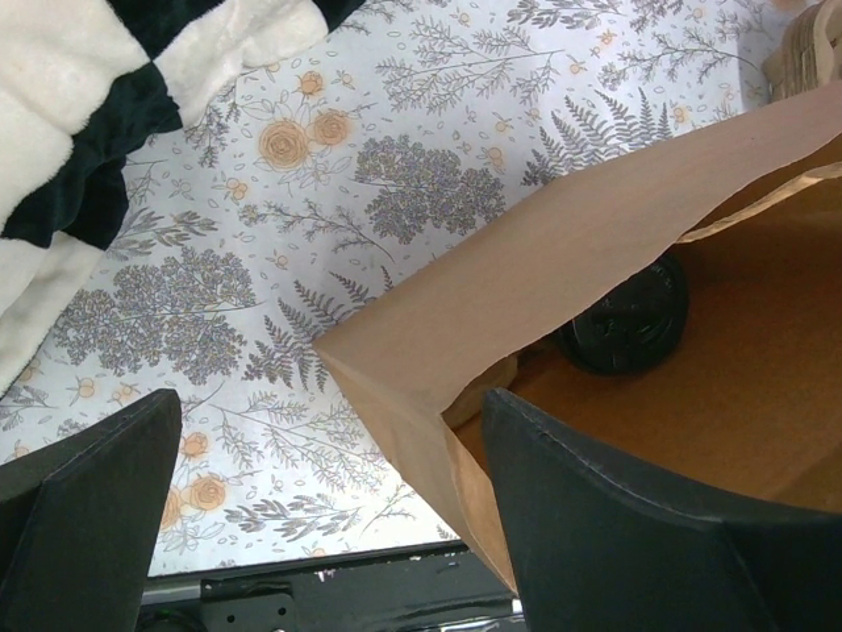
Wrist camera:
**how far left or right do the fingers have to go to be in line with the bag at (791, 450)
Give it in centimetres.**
18.6 cm right

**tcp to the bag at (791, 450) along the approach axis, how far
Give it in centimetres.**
2.6 cm

